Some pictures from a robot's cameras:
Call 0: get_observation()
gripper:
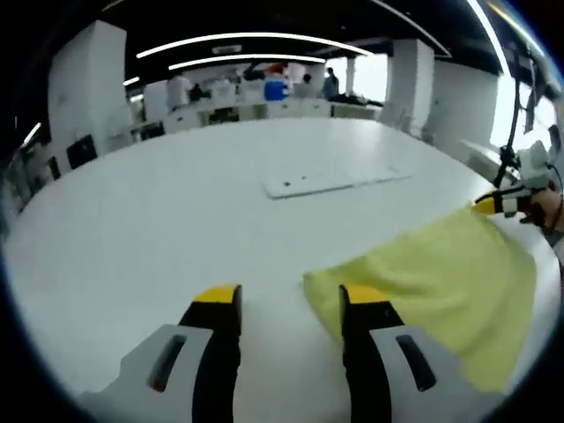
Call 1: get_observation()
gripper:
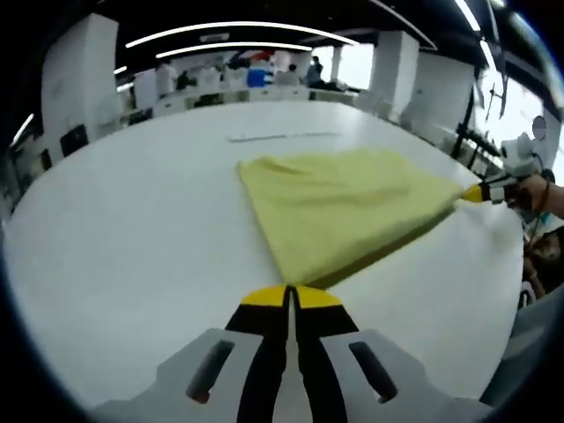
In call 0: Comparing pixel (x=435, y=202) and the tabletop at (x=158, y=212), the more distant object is pixel (x=435, y=202).
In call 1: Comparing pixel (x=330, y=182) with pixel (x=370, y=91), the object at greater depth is pixel (x=370, y=91).
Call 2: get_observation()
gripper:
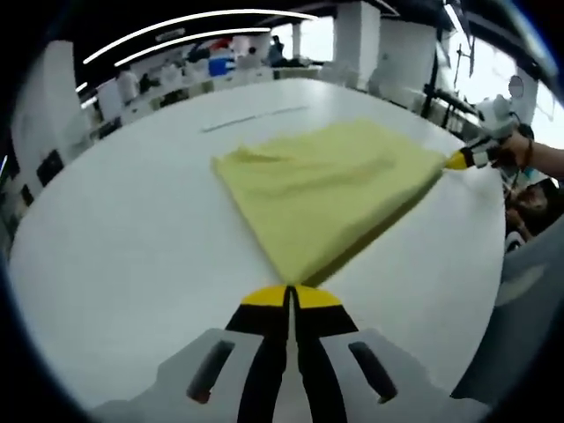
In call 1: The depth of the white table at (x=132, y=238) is 15.6 cm.
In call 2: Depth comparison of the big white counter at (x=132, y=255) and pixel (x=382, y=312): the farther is the big white counter at (x=132, y=255).
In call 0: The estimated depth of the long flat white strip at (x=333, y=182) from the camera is 27.9 cm.
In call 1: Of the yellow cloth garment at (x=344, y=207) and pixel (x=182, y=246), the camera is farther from the yellow cloth garment at (x=344, y=207).
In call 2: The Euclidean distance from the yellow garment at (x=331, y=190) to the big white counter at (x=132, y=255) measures 23.4 cm.
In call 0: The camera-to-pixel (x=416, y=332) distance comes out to 5.2 cm.
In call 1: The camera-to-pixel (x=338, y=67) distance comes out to 450.0 cm.
